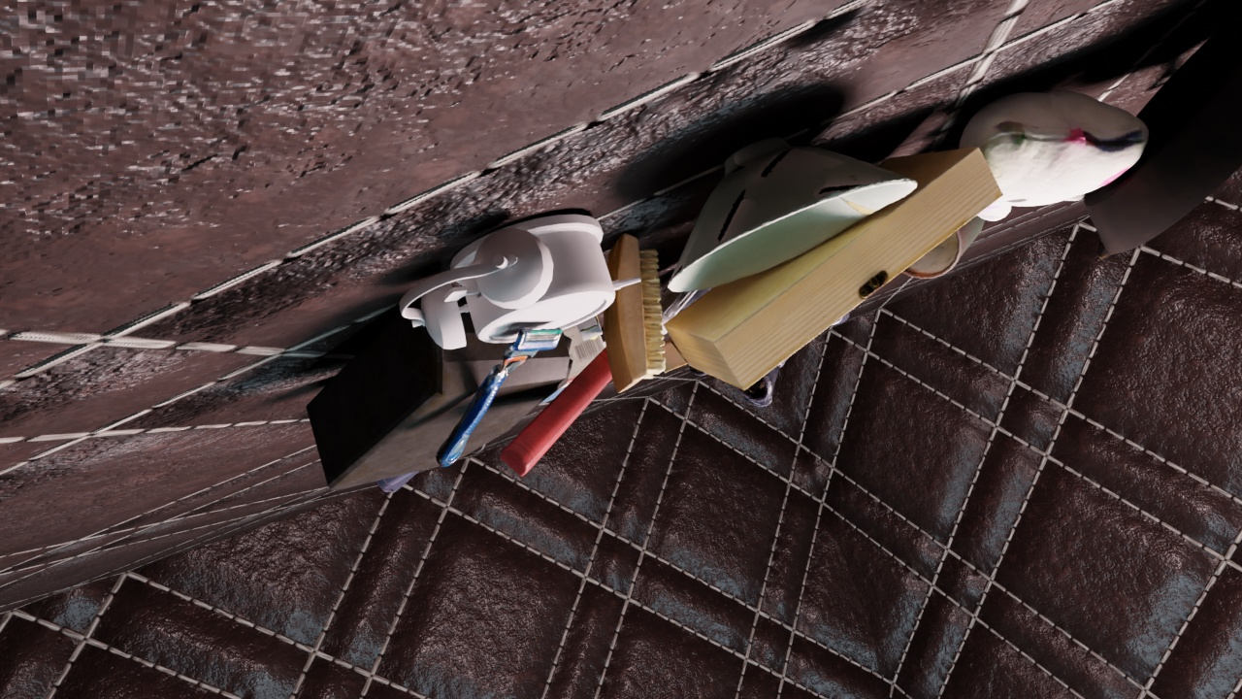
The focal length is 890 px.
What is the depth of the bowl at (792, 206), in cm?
58.6
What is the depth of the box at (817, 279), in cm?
75.7
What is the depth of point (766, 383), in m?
0.923
